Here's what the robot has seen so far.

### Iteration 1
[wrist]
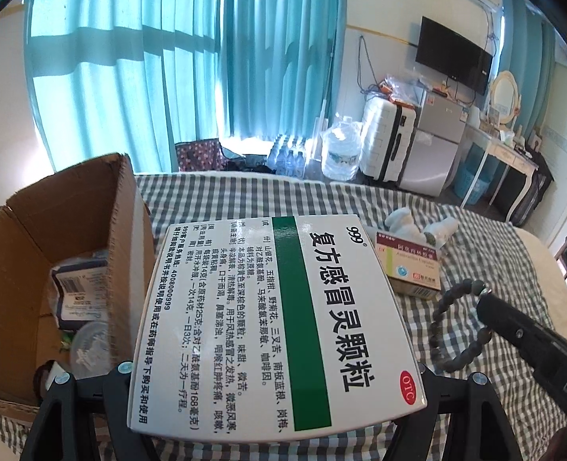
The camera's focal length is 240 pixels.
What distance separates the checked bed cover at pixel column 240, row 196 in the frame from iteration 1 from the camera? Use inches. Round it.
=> 15 in
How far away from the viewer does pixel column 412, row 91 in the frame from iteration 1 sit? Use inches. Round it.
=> 51 in

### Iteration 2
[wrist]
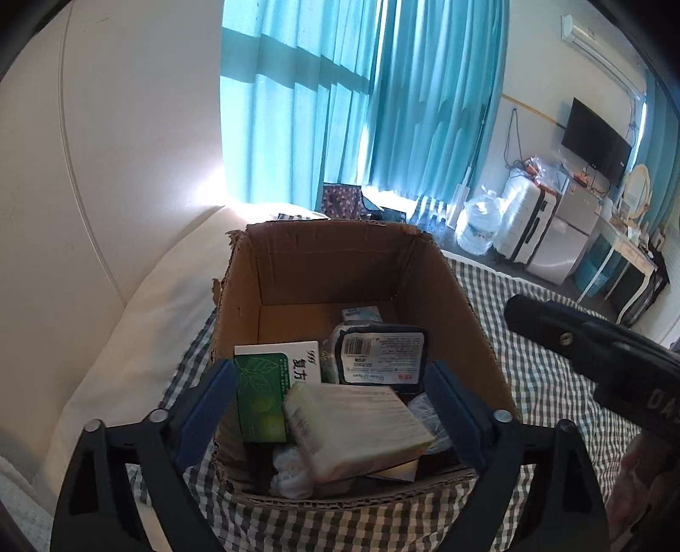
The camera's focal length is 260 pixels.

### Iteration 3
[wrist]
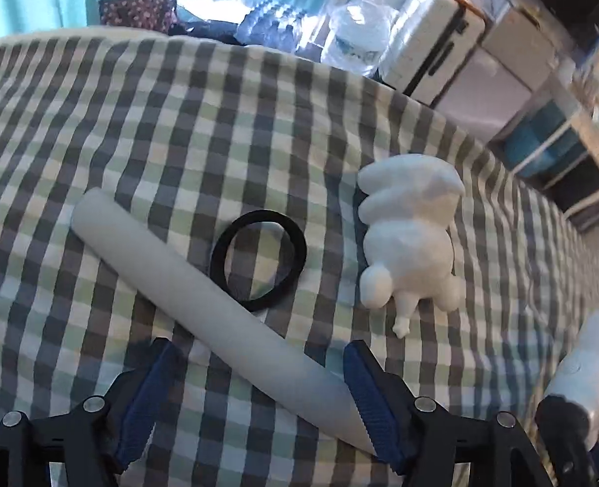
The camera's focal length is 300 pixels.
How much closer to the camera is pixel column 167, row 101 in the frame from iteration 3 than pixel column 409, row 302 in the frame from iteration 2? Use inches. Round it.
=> 8 in
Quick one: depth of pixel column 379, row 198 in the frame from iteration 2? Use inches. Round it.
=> 75 in
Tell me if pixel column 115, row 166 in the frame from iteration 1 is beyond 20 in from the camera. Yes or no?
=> No
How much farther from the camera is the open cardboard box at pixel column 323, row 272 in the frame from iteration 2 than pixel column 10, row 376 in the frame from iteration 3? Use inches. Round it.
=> 10 in
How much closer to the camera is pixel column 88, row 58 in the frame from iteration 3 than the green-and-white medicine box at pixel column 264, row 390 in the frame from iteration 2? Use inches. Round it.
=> 3 in
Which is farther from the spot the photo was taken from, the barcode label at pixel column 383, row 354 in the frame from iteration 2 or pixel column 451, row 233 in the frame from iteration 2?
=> Pixel column 451, row 233 in the frame from iteration 2
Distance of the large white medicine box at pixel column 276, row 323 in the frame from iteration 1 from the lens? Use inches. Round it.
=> 3 in
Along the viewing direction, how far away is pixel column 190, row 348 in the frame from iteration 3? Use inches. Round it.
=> 4 in
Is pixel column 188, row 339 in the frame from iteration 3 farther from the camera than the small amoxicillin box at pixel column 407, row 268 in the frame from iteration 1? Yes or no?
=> No
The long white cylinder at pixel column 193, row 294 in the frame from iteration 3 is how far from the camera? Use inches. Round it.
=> 4 in
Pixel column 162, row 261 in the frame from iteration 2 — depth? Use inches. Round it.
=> 16 in
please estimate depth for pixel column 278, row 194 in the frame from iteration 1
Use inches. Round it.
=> 16 in
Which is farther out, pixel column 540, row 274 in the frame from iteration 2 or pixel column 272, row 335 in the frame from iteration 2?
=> Pixel column 540, row 274 in the frame from iteration 2
